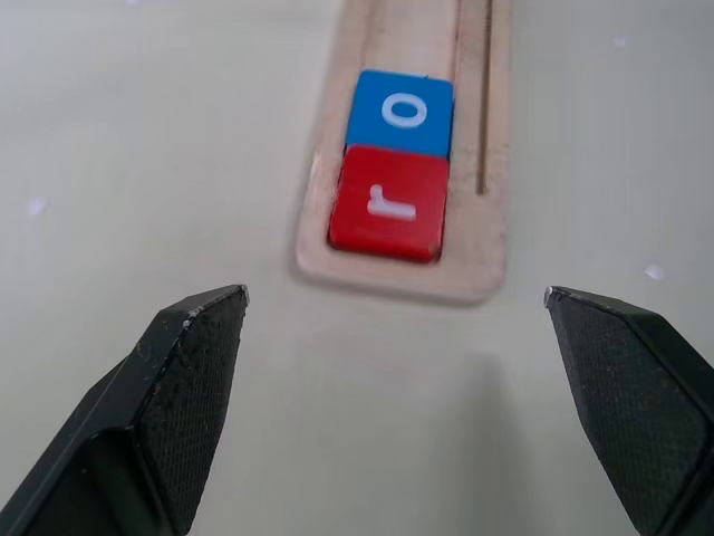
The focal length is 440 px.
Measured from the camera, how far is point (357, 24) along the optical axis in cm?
15.8

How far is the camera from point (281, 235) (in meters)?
0.13

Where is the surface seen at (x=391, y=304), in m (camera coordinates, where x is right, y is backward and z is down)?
(0.009, -0.122, 0.010)

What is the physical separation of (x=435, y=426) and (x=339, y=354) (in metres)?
0.03

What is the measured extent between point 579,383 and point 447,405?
0.04m

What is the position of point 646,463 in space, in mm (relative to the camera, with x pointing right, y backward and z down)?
(45, -67, 30)

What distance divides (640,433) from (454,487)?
0.05 metres

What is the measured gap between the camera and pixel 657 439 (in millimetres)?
65

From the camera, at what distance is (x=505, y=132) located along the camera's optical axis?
144 millimetres

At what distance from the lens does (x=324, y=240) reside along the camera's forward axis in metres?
0.12

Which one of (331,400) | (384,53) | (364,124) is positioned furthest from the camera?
(384,53)

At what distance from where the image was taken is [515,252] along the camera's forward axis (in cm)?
12.9

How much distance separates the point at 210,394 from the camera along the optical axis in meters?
0.08

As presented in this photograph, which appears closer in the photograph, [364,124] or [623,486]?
[623,486]

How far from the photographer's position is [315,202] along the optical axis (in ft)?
0.43

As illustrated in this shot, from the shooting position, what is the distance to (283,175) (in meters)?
0.14

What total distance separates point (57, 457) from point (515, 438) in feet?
0.31

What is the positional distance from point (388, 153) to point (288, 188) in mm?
32

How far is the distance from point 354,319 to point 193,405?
5.6 cm

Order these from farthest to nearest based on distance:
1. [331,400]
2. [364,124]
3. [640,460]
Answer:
[364,124]
[331,400]
[640,460]

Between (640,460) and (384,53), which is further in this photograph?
(384,53)

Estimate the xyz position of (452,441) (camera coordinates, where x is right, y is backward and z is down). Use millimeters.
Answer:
(24, -109, 43)

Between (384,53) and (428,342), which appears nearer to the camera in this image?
(428,342)
